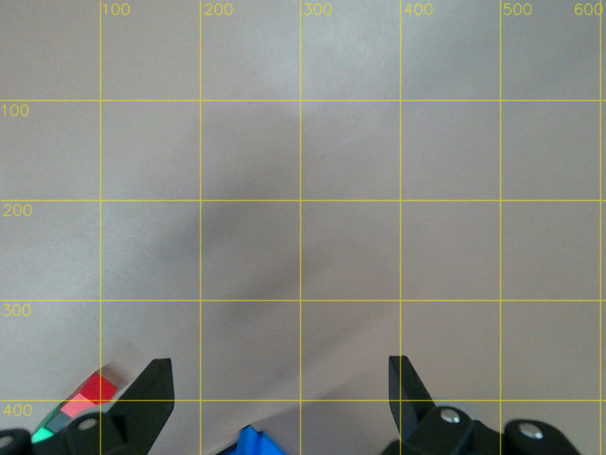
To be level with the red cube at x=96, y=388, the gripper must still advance 25 cm.
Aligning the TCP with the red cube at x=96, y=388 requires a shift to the left.
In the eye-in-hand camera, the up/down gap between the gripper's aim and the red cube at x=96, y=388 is 16 cm down.
